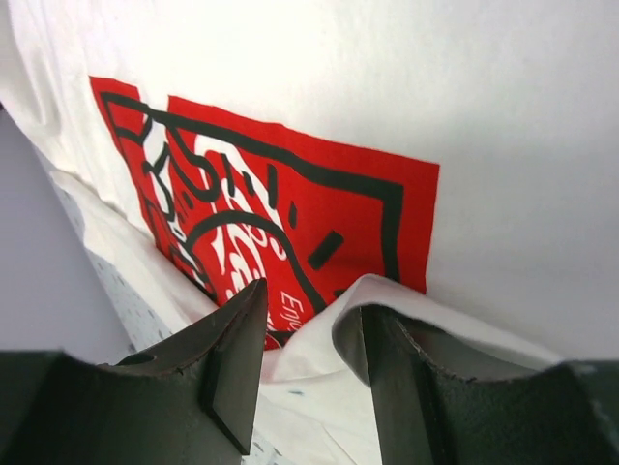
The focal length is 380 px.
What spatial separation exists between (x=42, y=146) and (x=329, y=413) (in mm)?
423

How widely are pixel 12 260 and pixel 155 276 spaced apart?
0.479 m

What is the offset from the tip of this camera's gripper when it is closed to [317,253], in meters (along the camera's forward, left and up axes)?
(0.013, -0.002, 0.012)

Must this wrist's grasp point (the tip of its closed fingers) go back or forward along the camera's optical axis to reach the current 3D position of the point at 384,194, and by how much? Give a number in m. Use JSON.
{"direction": "back", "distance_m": 0.026}

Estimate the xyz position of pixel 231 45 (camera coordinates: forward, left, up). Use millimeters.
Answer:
(144, 33, 74)

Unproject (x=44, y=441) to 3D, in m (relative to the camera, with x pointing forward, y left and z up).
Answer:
(0.033, 0.024, -0.018)

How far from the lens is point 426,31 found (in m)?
0.092

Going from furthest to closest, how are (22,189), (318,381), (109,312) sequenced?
(109,312) > (22,189) > (318,381)

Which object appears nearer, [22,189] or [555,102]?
[555,102]

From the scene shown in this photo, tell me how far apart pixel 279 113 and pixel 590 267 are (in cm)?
11.0

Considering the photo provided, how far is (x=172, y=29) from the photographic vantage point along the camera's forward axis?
167mm

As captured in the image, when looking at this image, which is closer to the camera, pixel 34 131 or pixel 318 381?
pixel 318 381

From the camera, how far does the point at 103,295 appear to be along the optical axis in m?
0.737

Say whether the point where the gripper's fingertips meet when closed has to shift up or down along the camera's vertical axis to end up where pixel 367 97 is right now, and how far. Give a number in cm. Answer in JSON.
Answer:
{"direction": "up", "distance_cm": 6.0}

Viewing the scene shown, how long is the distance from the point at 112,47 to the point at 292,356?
201 millimetres

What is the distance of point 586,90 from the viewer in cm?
7.5

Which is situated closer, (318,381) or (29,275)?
(318,381)

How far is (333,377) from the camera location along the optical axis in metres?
0.172

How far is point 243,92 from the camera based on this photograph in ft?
0.498

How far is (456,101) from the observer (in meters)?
0.094

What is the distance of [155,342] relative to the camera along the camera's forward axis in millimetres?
569

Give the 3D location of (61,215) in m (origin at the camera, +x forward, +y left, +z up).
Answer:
(0.653, 0.444, 0.040)

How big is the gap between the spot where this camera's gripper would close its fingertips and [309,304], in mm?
37

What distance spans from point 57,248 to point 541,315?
762mm

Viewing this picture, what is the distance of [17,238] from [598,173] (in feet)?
2.546

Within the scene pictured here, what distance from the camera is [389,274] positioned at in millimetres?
138

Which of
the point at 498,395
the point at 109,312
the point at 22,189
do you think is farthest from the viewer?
the point at 109,312
